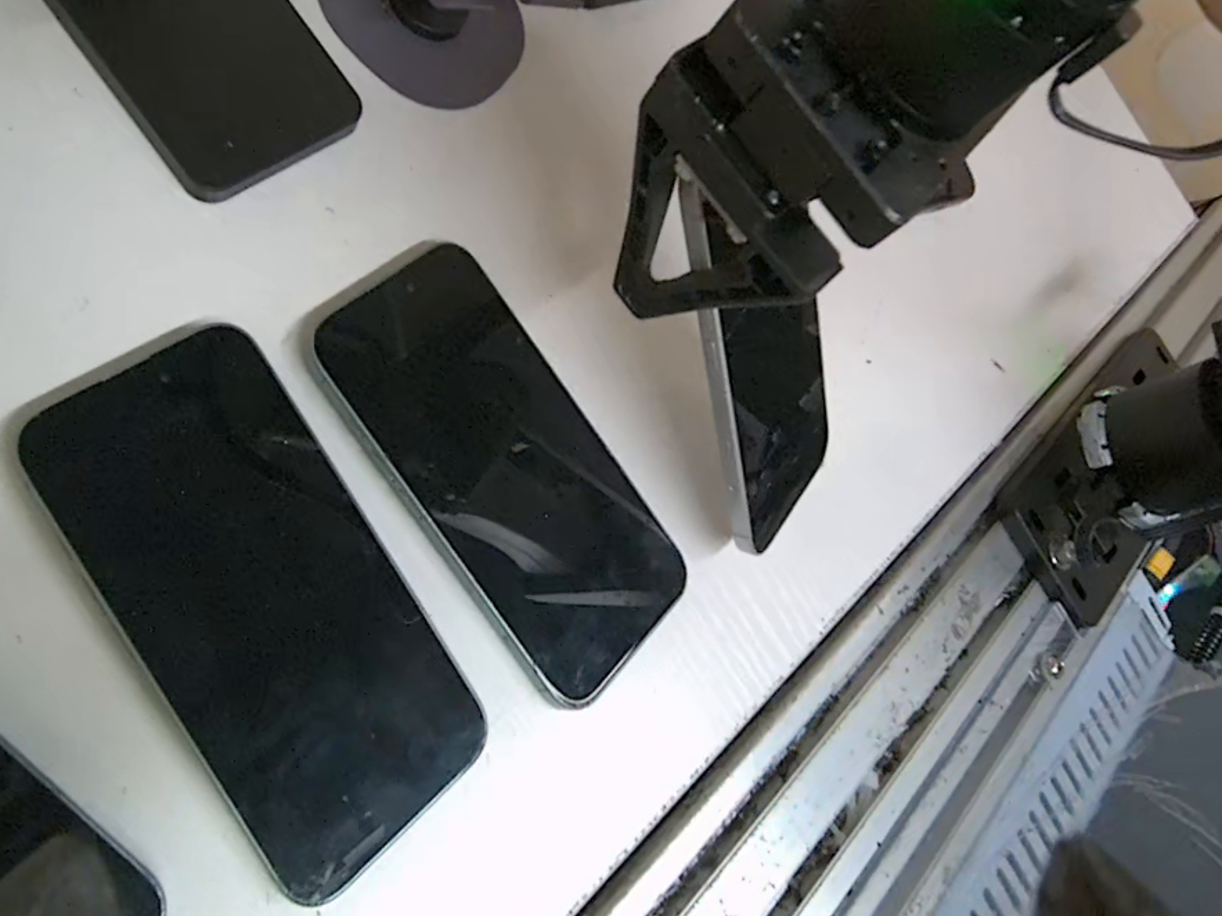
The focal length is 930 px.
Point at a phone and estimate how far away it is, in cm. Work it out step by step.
Position in the image: (187, 484)
Endpoints: (118, 372), (400, 831)
Span in the image = √((400 - 118)² + (831 - 372)²) = 539 px
True span ≈ 14.5 cm
Depth = focal length · true span / span in the image = 930 · 14.5 / 539 = 25.0 cm
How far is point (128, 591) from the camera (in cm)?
24.8
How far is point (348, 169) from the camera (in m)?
0.33
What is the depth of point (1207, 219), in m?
0.65
